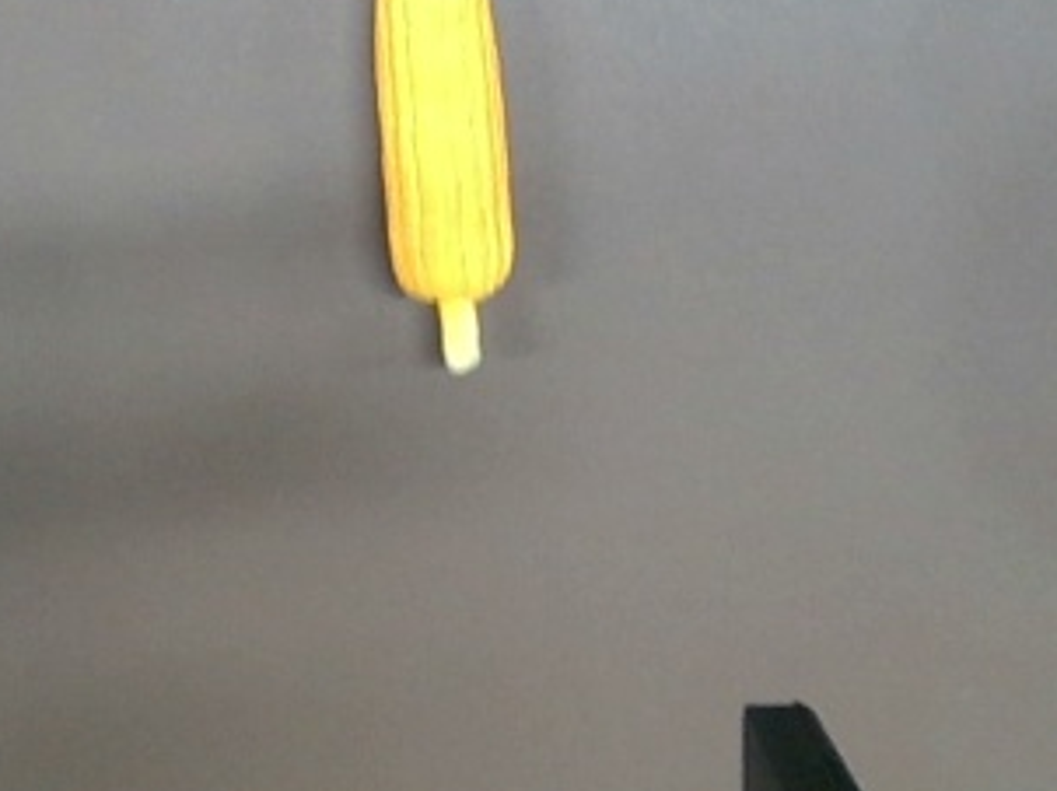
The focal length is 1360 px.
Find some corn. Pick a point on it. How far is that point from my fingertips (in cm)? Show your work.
Where the fingertips would meet: pixel (350, 726), depth: about 16.4 cm
Corn: pixel (442, 113), depth: about 51.3 cm
Ahead = object depth - fingertip depth = 51.3 - 16.4 = 34.9 cm
Right of the fingertips: about 1.2 cm
Down from the fingertips: about -10.5 cm
Distance = sqrt(ahead^2 + right^2 + down^2) = sqrt(34.9^2 + 1.2^2 + (-10.5)^2) = 36.5 cm
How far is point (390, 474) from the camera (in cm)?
57.8
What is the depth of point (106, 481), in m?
0.580
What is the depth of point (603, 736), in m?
0.594
